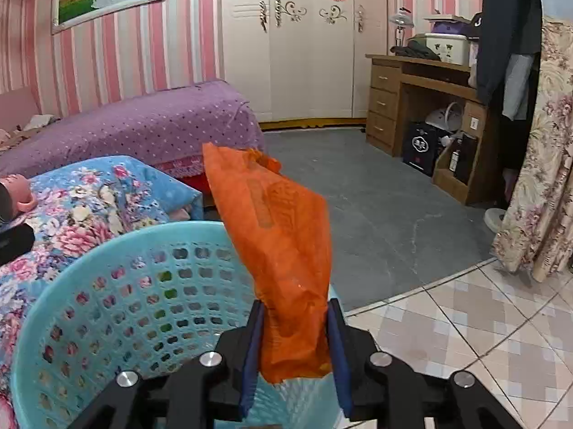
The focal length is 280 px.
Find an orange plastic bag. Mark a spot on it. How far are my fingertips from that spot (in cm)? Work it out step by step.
Where the fingertips would meet: at (296, 311), depth ~ 12.9 cm
Orange plastic bag: at (276, 221), depth ~ 12.8 cm
Ahead = object depth - fingertip depth = 12.8 - 12.9 = -0.1 cm
Right of the fingertips ~ -0.9 cm
Down from the fingertips ~ -4.2 cm
Total distance = sqrt(ahead**2 + right**2 + down**2) = sqrt((-0.1)**2 + (-0.9)**2 + (-4.2)**2) = 4.3 cm
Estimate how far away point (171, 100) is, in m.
1.25
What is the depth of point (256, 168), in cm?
14.6
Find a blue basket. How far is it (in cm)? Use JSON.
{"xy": [147, 301], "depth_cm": 26.8}
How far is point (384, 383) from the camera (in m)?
0.07
